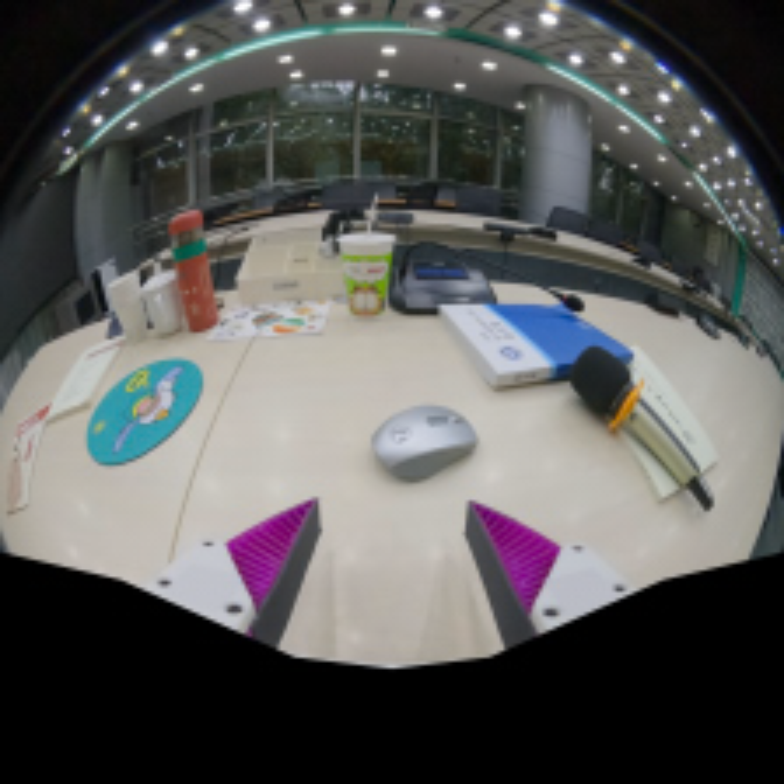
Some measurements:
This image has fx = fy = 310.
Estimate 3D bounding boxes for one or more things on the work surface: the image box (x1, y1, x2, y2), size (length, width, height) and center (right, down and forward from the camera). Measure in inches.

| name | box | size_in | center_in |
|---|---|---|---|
| silver computer mouse | [371, 406, 480, 483] | [3.5, 2.0, 1.4] | [1.1, 1.8, 10.6] |

